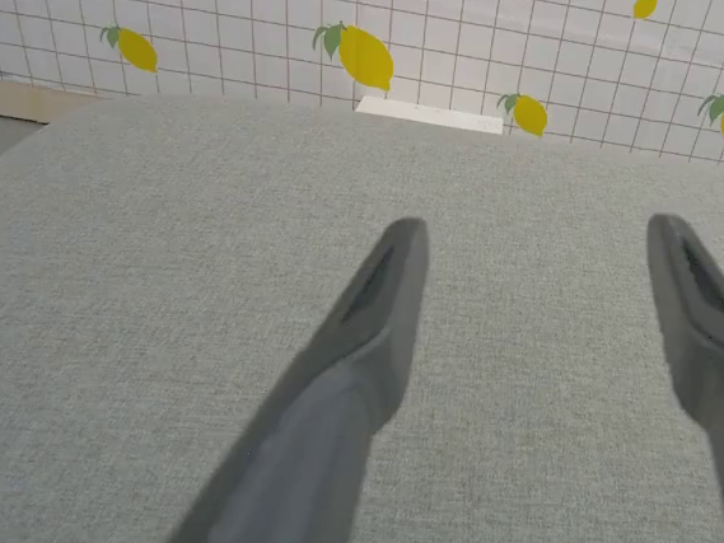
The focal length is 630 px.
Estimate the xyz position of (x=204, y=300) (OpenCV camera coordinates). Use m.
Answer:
(-0.065, 0.011, 0.289)

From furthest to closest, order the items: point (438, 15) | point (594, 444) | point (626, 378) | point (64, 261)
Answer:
point (438, 15) → point (64, 261) → point (626, 378) → point (594, 444)

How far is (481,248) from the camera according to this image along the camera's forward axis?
0.313 metres

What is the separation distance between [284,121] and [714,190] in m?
0.296

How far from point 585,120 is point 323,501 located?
933 mm

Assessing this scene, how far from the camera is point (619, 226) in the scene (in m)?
0.329

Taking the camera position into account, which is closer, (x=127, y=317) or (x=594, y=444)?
(x=594, y=444)

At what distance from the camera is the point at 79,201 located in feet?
1.174

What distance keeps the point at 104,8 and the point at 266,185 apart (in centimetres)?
76.9

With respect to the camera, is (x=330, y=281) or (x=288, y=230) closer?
(x=330, y=281)

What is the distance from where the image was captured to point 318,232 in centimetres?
32.5

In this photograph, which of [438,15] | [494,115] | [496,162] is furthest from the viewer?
[494,115]

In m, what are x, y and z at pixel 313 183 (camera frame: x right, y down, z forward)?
(-0.027, -0.051, 0.364)

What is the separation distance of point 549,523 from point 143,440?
13.8cm

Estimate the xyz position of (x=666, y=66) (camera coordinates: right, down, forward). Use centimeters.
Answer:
(44.1, -30.1, 81.8)

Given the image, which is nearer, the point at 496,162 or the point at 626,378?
the point at 626,378

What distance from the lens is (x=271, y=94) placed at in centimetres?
100.1

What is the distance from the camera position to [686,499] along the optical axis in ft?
0.678

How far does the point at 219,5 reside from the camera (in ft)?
3.034

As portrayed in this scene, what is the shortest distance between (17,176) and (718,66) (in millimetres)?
852

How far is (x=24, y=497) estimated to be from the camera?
0.224 meters

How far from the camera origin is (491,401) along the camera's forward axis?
0.791 feet

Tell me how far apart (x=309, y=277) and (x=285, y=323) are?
30 mm
